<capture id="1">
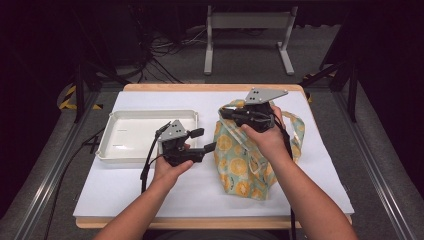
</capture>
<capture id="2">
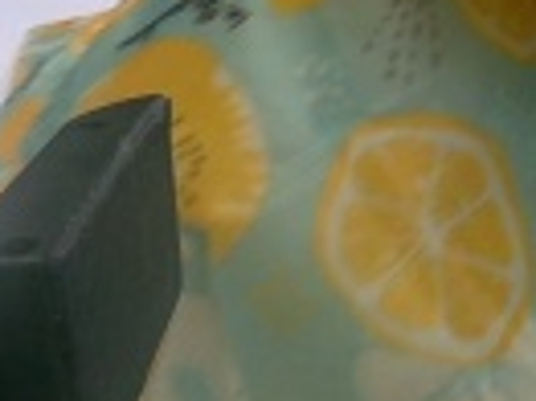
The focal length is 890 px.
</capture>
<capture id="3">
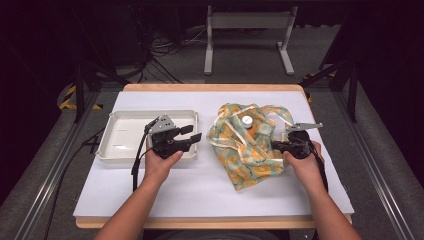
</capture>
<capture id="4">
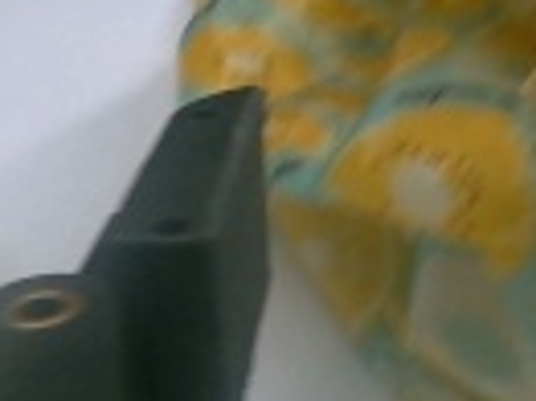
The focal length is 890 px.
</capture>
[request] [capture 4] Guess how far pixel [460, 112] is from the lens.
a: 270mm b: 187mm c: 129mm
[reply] b
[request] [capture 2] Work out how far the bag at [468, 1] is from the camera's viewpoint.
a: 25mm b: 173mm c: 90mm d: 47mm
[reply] b
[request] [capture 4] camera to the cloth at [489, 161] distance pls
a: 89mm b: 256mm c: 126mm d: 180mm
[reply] d
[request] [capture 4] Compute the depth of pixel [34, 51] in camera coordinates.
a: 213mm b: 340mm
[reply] b
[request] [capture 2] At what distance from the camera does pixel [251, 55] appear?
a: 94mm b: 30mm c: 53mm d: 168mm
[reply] d
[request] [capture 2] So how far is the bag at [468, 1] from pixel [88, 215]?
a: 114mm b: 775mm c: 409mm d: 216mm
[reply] a
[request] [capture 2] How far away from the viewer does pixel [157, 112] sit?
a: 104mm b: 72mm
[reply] a
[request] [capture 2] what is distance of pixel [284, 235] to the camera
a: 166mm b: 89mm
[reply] a
